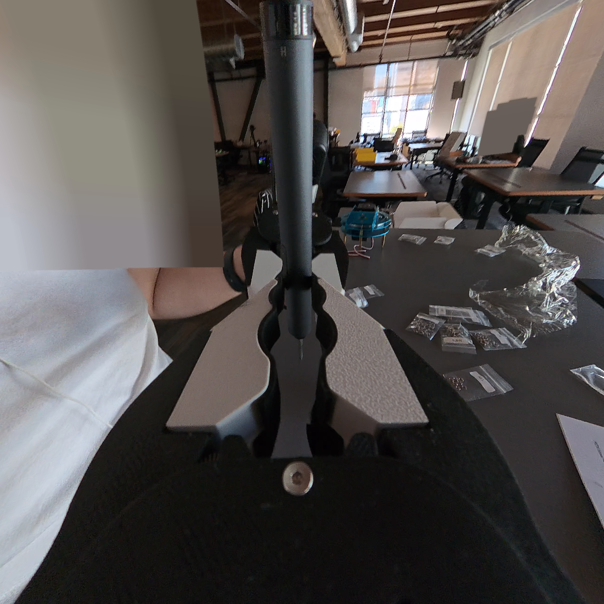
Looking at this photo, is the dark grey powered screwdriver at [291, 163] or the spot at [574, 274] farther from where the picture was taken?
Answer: The spot at [574, 274]
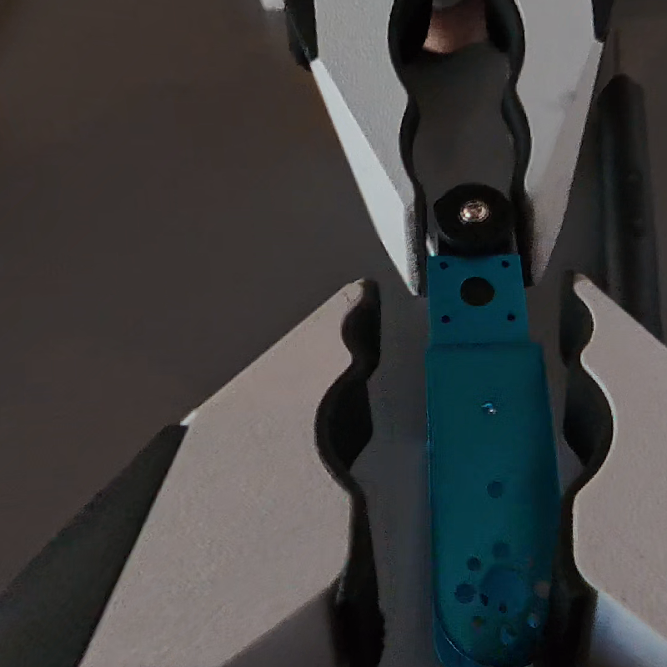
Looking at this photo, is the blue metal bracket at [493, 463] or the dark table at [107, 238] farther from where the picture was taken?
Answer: The dark table
